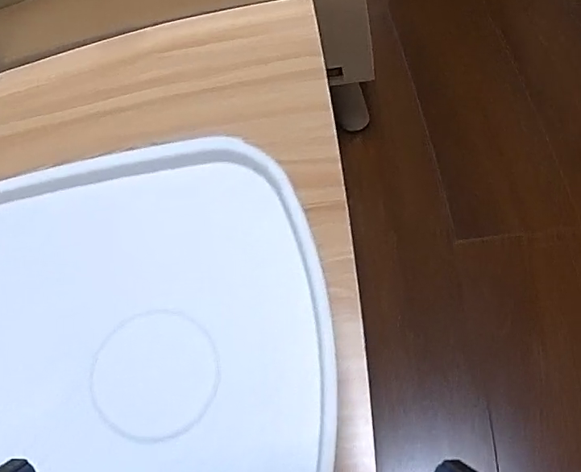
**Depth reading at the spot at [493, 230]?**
22.6in

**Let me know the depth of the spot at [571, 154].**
23.9in

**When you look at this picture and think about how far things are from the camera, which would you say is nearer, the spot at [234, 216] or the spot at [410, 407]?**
the spot at [234, 216]

